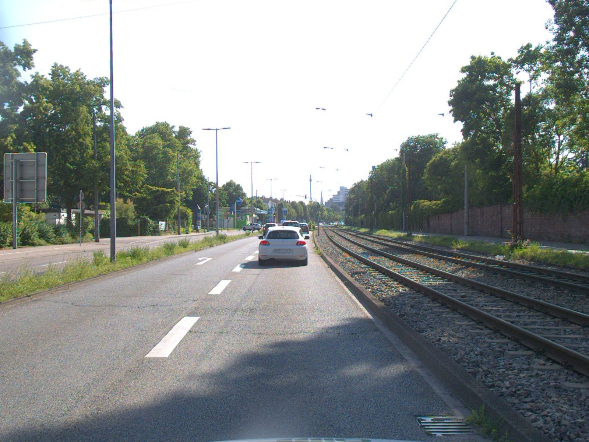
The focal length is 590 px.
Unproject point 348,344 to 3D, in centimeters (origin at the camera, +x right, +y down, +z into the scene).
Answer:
(70, 154, 777)

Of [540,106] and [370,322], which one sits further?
[540,106]

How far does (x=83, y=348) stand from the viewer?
734cm

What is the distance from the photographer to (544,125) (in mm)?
36340

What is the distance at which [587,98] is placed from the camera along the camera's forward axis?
2739cm

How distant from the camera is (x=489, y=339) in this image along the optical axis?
24.3ft

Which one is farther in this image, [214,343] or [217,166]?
[217,166]

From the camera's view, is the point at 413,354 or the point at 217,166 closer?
the point at 413,354

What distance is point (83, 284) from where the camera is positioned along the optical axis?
47.8 feet

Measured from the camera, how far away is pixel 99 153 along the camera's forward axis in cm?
5603

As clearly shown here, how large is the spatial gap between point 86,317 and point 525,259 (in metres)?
17.6

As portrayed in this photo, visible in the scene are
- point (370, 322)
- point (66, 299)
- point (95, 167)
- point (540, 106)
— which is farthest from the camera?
point (95, 167)

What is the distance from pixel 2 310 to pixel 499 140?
3803 cm

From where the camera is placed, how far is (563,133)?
29.2 m

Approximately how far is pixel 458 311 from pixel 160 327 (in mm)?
4682

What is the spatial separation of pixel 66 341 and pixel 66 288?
6.09m

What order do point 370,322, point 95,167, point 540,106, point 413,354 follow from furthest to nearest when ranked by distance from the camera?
point 95,167
point 540,106
point 370,322
point 413,354

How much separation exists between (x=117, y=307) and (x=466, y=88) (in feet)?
119

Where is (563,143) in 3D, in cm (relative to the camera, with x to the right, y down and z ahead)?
(1594, -440, 3534)

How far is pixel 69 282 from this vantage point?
46.7ft

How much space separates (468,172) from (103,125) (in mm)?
33027

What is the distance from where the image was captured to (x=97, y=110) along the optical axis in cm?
5473

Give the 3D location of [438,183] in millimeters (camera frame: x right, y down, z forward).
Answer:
(13497, -3359, 55874)
